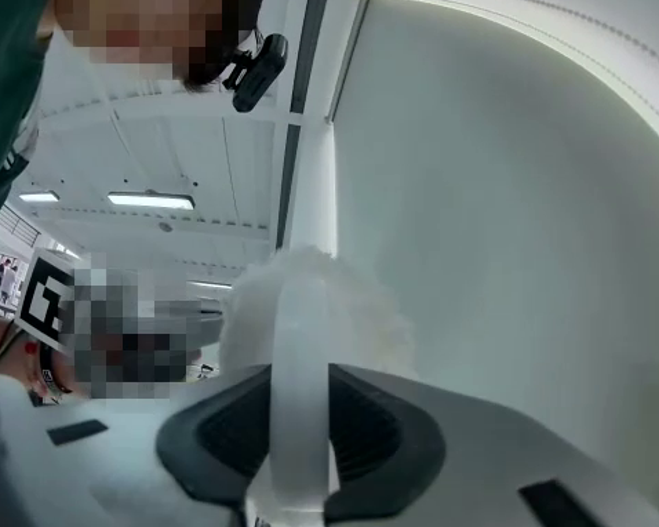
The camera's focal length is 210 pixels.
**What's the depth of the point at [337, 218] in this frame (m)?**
0.83 m

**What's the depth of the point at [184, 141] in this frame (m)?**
1.53 m

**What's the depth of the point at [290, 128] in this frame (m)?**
1.51 m

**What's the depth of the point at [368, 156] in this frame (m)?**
0.54 m

